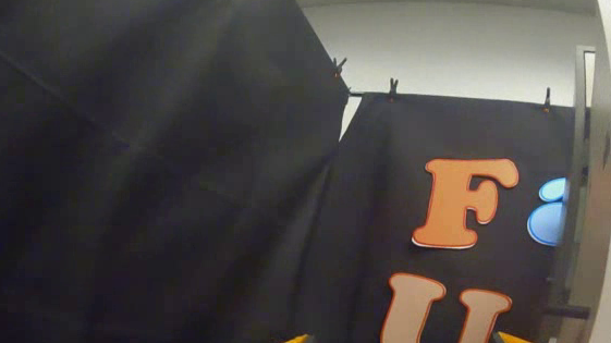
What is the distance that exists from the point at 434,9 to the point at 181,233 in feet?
7.57

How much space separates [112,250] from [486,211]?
2.687ft

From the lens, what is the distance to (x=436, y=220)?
83.8 cm

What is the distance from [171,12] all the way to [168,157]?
12.06 inches

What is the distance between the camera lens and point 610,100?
0.18 meters

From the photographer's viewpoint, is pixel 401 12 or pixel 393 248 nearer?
pixel 393 248

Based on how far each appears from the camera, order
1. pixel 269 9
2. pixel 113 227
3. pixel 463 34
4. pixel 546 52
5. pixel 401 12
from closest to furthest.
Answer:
pixel 113 227
pixel 269 9
pixel 546 52
pixel 463 34
pixel 401 12

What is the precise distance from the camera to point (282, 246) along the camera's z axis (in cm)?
85.9

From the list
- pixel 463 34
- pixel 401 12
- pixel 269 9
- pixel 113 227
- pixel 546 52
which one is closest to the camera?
pixel 113 227

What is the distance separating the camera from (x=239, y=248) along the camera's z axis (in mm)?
735

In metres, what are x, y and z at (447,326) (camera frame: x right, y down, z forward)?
(0.302, 0.412, 0.683)

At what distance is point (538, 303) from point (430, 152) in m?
0.56

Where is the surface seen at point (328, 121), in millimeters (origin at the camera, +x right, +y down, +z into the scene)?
(69, -179, 1090)

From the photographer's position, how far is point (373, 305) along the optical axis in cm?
80.5

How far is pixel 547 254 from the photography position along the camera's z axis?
64.7cm

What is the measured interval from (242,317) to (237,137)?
0.44 meters

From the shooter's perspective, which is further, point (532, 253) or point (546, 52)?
point (546, 52)

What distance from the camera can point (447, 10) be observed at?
201.5 cm

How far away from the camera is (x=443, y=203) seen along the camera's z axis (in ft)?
2.80

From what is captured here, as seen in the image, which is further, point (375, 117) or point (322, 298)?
point (375, 117)

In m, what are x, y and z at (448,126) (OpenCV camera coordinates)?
(0.425, -0.156, 0.978)

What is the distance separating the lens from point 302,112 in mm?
967

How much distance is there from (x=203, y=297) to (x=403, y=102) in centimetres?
92.1
